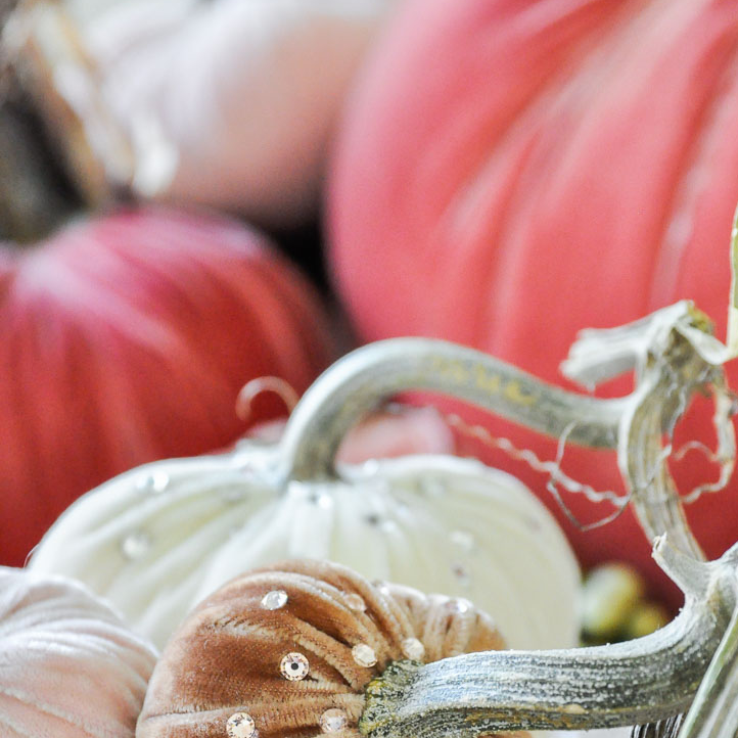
For the white velvet pumpkin at 320,521 versus the pink velvet pumpkin at 244,83, the deeper object is the pink velvet pumpkin.
Straight-line distance, the pink velvet pumpkin at 244,83 to the white velvet pumpkin at 320,521: 216 mm.
The pumpkin stem at 536,403 is at a depth of 329 mm.
